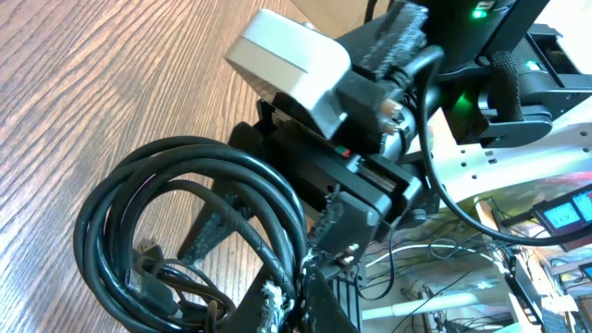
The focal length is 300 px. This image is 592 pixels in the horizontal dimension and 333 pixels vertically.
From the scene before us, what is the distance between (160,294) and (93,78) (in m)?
0.270

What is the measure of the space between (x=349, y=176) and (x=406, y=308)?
1681 millimetres

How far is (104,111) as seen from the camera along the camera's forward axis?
0.293m

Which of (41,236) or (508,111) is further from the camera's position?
(41,236)

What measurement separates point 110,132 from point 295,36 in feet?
0.851

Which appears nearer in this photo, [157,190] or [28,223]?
[157,190]

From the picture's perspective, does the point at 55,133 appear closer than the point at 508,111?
No

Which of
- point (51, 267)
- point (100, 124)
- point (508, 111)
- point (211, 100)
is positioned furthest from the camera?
point (211, 100)

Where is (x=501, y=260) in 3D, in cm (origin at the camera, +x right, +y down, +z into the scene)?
(79.5, 36.3, 115.6)

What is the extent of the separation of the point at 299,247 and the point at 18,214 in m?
0.233

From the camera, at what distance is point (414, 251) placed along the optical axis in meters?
1.371

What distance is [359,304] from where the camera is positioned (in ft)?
1.368

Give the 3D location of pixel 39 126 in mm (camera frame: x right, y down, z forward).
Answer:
(-214, -34, 247)

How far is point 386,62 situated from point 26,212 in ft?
0.876

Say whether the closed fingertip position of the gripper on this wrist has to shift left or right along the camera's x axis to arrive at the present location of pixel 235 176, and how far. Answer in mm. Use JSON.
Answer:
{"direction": "left", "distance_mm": 19}

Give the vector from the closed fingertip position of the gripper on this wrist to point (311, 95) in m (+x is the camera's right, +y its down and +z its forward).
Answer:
(0.006, -0.057, 0.003)

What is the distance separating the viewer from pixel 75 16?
0.312m

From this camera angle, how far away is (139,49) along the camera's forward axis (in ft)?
1.157

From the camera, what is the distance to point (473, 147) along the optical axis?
34.7 centimetres

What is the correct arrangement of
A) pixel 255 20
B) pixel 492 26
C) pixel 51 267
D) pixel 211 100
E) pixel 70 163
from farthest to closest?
pixel 211 100, pixel 70 163, pixel 51 267, pixel 492 26, pixel 255 20

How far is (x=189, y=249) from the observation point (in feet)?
0.496

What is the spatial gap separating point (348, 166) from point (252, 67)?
0.069 meters

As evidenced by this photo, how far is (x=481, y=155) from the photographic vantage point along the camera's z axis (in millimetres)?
342

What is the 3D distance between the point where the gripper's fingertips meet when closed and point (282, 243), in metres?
0.010

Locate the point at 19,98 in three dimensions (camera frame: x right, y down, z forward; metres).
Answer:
(-0.229, -0.057, 0.246)

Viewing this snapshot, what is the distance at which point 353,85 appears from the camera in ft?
0.323

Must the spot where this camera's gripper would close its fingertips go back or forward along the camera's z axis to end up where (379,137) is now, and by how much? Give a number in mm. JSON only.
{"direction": "forward", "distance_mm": 38}
